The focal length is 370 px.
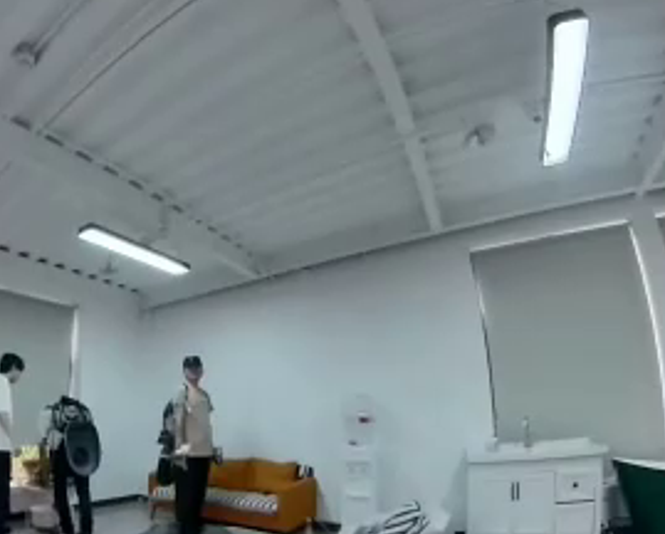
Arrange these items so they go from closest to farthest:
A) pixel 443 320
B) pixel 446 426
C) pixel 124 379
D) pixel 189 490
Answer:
pixel 189 490
pixel 446 426
pixel 443 320
pixel 124 379

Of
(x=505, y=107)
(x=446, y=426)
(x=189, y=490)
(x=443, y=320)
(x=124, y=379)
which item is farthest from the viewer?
(x=124, y=379)

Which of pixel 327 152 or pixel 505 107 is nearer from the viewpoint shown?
pixel 505 107

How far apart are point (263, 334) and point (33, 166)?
2789mm

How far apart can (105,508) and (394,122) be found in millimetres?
4610

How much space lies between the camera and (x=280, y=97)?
2.142m

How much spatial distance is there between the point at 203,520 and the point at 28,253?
10.848ft

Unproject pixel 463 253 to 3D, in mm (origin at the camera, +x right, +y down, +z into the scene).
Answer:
(1203, -141, 3652)

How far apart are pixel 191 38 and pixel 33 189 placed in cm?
172.4

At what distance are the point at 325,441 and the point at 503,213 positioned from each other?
8.422 ft

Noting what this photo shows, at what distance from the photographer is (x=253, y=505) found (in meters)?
2.753

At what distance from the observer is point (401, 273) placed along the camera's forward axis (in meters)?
3.753

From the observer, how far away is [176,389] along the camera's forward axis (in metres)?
4.051

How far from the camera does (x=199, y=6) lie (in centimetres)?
150.3

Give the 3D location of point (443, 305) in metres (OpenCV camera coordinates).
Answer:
(1.007, 0.322, 3.542)

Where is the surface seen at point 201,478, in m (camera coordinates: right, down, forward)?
(-1.000, 1.757, 2.657)

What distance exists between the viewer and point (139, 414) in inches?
160.59

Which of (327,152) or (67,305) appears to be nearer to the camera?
(327,152)

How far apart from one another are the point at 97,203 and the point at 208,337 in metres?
2.119

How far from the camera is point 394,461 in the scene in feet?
10.347

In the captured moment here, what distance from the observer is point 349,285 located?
3869 mm

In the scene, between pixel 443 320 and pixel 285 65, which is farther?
pixel 443 320

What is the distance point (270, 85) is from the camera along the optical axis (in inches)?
80.28
